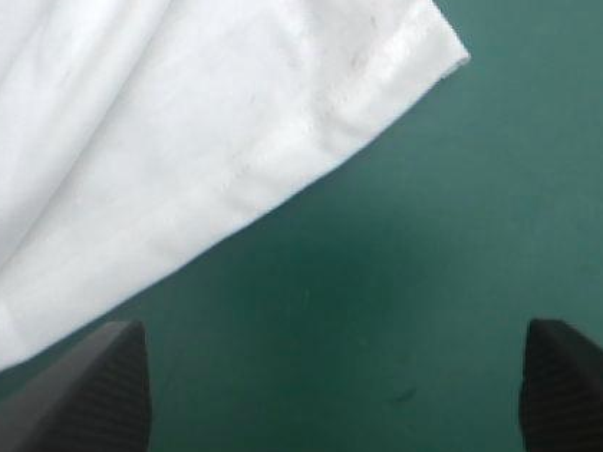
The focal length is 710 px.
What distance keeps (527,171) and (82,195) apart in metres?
0.140

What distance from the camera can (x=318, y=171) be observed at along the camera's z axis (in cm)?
21.8

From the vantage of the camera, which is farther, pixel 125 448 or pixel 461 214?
pixel 461 214

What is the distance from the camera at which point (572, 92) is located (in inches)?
8.95

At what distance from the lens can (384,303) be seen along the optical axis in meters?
0.231

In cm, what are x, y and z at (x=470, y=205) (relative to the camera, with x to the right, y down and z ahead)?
(5.5, -0.7, 22.9)

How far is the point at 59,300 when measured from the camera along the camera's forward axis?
21.9 cm

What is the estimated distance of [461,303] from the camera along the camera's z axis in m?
0.231

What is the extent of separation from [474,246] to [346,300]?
4.5 cm

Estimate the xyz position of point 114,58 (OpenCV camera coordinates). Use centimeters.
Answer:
(-5.7, -5.1, 21.4)

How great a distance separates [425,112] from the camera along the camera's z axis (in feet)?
0.746

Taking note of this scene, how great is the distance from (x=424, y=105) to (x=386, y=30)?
2.7 centimetres

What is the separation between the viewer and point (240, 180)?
0.219m

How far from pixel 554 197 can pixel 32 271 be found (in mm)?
165

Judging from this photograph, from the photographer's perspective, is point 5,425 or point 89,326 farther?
point 89,326

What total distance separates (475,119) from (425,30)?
0.034 metres

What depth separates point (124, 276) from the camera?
220 millimetres

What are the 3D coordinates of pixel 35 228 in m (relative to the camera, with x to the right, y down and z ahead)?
(-0.080, 0.001, 0.217)

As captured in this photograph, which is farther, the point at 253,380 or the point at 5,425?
the point at 253,380

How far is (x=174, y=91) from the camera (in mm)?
218

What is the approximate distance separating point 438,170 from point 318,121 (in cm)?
4.4
